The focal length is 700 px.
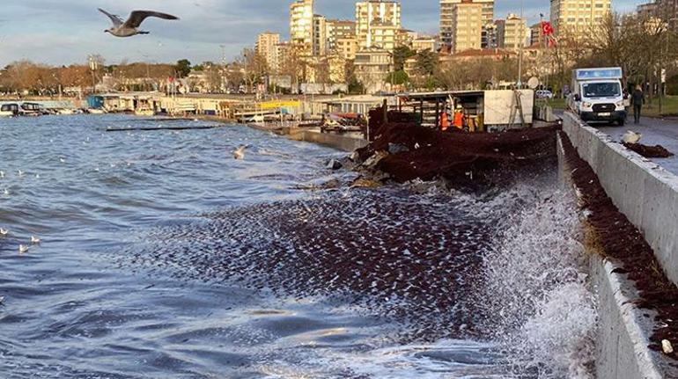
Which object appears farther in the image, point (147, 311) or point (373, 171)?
point (373, 171)

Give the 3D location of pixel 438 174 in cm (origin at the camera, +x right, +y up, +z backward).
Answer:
(360, 54, -2523)

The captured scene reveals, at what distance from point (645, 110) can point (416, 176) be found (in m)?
28.0

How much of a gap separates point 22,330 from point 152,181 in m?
24.8

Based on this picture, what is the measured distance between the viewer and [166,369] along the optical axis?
877 centimetres

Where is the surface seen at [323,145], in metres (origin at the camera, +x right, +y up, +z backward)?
(-1.35, 3.85, -61.19)

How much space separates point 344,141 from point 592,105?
25.5 meters

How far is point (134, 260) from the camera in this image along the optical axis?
15.6 metres

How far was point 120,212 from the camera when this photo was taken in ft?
80.3

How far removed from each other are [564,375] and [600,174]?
20.0 feet

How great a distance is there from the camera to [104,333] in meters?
10.4

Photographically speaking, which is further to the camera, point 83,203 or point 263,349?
point 83,203

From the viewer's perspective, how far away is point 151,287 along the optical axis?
13070mm

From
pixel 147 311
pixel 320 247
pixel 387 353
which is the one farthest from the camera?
pixel 320 247

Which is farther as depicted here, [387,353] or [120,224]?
[120,224]

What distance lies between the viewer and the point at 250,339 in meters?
9.77

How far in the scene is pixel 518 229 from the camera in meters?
15.9

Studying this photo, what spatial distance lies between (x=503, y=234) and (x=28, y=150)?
53833 millimetres

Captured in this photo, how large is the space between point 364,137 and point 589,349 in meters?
44.2

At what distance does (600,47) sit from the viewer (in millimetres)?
57781

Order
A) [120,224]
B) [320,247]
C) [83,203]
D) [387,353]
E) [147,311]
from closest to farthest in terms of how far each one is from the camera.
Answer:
[387,353] < [147,311] < [320,247] < [120,224] < [83,203]

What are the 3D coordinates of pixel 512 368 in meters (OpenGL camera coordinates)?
(1.95, -2.02, -7.91)

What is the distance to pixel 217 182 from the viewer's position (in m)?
34.2
